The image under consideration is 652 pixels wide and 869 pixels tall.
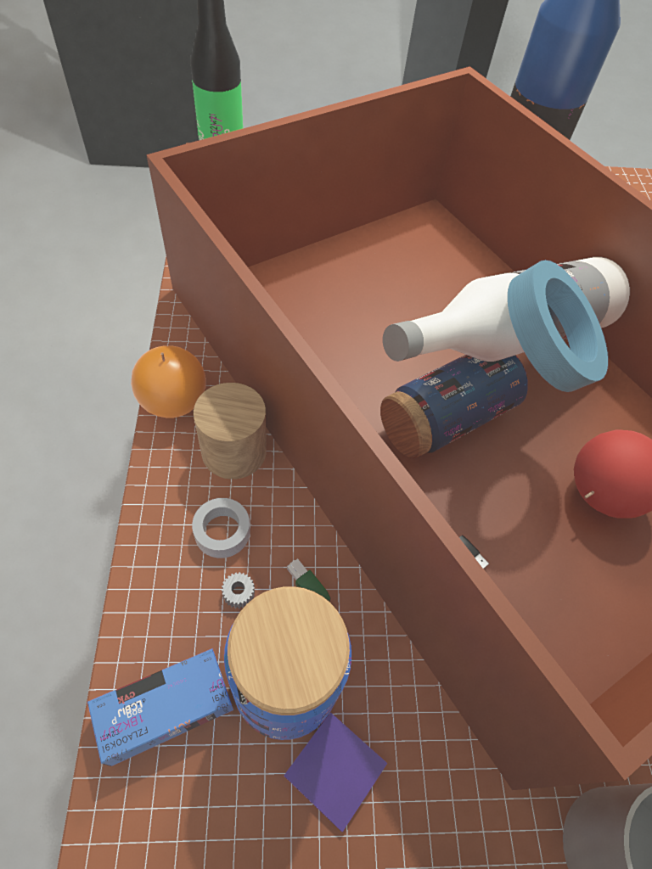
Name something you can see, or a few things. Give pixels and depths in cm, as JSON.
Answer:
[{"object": "bottle", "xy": [489, 318], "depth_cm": 50.2}, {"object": "box", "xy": [158, 708], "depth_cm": 43.0}]

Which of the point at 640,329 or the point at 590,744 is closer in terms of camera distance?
the point at 590,744

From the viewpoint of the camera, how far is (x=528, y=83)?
0.68 meters

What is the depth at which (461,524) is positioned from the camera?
55.8cm

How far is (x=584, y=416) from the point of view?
63.8cm

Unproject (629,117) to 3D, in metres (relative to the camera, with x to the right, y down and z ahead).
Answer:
(1.116, -1.166, 2.175)

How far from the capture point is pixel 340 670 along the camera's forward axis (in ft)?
1.19

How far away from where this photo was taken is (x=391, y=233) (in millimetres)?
777

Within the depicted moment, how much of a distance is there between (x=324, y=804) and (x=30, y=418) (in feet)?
3.70

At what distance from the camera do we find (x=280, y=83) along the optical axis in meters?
2.12

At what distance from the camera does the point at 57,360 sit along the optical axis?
138.9cm

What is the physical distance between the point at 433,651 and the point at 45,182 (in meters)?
1.81

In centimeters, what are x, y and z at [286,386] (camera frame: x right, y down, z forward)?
(-3.3, -4.0, 49.4)

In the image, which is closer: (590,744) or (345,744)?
(590,744)

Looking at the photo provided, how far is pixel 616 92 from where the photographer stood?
2270 mm

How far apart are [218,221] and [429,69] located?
143.8 cm

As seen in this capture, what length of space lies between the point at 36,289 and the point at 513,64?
2004mm

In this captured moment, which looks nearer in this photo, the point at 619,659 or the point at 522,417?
the point at 619,659
